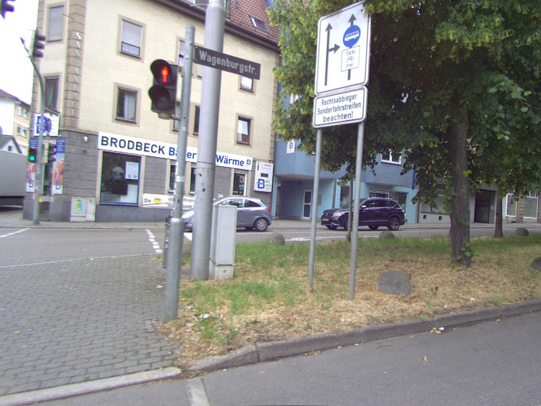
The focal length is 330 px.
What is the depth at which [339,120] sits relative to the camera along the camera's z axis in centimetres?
459

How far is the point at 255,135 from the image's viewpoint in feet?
70.2

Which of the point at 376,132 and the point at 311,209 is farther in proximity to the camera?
the point at 311,209

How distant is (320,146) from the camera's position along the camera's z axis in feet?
19.9

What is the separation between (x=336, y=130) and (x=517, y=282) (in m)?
4.10

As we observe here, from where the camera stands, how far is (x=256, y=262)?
275 inches

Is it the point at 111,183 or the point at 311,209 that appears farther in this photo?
the point at 311,209

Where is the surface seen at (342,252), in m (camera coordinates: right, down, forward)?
(1.57, 1.04, 7.16)

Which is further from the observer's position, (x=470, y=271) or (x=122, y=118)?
(x=122, y=118)

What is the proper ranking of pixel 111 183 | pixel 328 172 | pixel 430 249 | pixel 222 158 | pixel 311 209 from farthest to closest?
pixel 311 209 → pixel 222 158 → pixel 111 183 → pixel 430 249 → pixel 328 172

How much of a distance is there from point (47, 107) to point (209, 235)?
12.5 m

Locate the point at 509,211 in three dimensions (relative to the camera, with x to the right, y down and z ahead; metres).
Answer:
(21.31, 0.75, 28.45)

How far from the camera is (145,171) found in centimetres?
1789

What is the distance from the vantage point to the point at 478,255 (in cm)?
721

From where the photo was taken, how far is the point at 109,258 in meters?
7.26

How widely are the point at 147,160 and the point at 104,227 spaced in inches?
204

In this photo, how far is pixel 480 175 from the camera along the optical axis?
23.0 feet

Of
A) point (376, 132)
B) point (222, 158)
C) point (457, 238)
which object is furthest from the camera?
point (222, 158)

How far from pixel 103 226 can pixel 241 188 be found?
38.5 ft

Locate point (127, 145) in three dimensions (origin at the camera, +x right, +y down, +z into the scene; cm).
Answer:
(-718, -280, 1738)

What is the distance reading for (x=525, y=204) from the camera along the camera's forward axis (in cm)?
3006

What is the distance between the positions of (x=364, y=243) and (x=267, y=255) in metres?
2.71

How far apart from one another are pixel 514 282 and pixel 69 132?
17726mm
